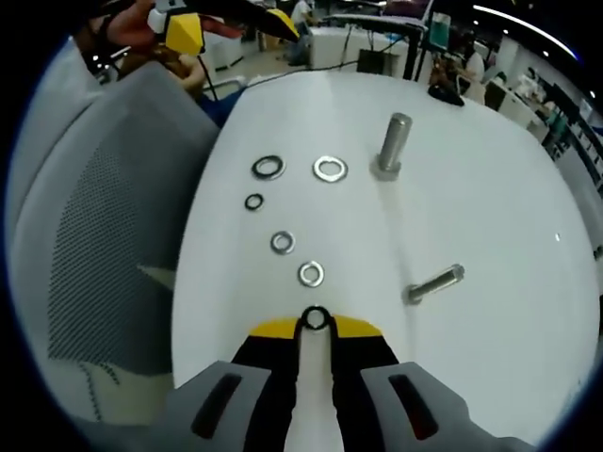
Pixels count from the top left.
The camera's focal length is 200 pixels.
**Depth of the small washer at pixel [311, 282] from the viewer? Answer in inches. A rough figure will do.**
5

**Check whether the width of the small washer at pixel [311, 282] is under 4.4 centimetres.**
yes

